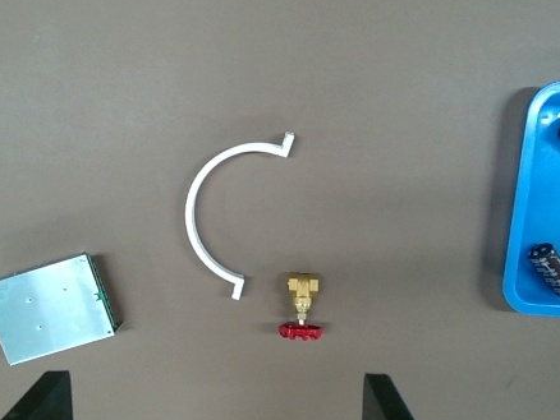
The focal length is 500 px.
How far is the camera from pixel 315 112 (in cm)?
56.9

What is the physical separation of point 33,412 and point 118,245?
47.2 centimetres

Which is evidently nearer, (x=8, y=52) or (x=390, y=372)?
(x=8, y=52)

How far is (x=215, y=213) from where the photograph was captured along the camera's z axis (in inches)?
22.71

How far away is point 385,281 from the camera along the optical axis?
1.971 feet

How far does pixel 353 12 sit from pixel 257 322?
375 mm

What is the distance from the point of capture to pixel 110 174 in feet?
1.845

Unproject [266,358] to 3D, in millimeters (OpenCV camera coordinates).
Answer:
(-17, 181, 603)

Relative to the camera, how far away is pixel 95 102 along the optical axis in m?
0.550

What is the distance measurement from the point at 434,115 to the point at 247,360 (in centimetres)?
36.4

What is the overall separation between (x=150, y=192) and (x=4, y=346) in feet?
0.794

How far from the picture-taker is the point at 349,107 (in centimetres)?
57.1

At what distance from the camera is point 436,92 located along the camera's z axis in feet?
1.888

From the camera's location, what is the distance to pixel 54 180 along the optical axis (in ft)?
1.832

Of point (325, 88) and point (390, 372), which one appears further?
point (390, 372)

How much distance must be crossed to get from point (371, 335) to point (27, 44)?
52.4cm

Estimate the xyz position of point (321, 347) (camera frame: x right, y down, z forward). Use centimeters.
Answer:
(5.0, 16.8, 60.6)

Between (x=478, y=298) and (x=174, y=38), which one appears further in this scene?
(x=478, y=298)

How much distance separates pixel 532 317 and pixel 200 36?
51.7cm

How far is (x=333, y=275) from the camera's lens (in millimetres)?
595

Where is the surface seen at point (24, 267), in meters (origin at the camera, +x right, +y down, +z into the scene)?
(-0.303, 0.069, 0.569)
